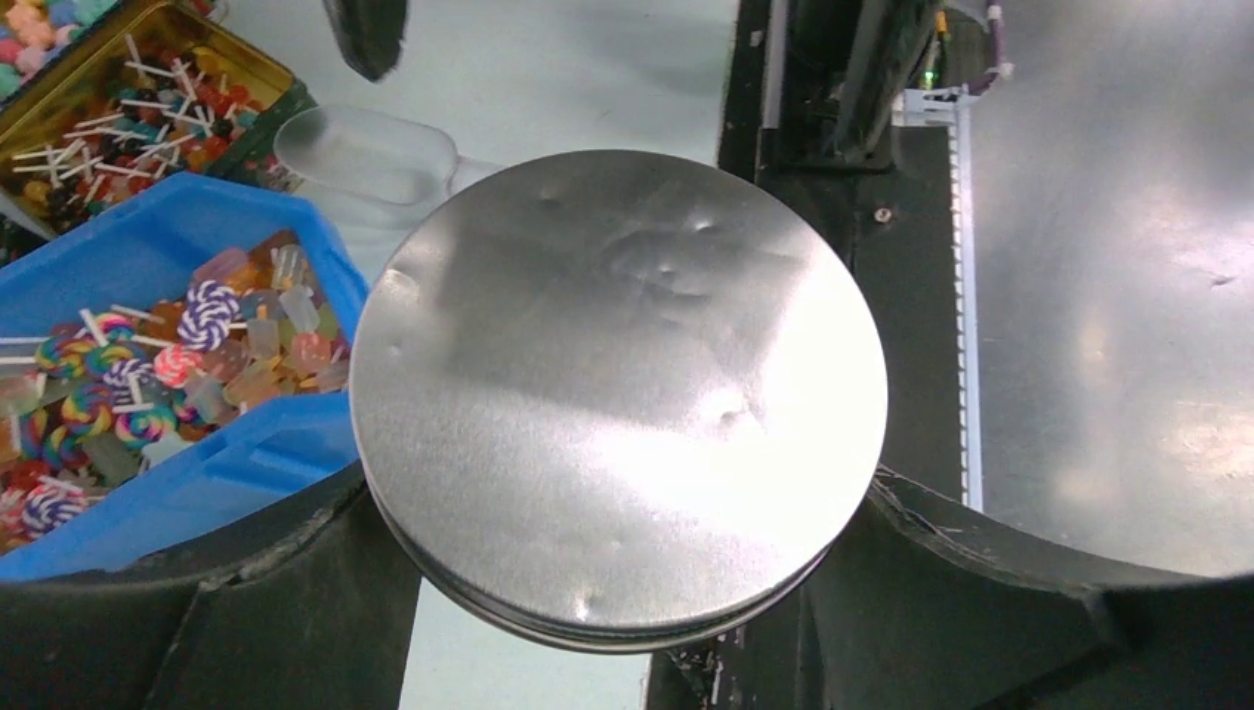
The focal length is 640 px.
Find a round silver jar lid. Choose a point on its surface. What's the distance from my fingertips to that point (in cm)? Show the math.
Where the fingertips would meet: at (621, 432), depth ≈ 14.9 cm
Round silver jar lid: at (621, 386), depth ≈ 9.3 cm
Ahead = object depth − fingertip depth = 9.3 − 14.9 = -5.6 cm
Right of the fingertips ≈ 0.1 cm
Down from the fingertips ≈ -1.3 cm
Total distance = √(ahead² + right² + down²) = √((-5.6)² + 0.1² + (-1.3)²) = 5.7 cm
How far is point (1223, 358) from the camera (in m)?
0.339
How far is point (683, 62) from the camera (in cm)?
45.0
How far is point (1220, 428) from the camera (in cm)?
32.8
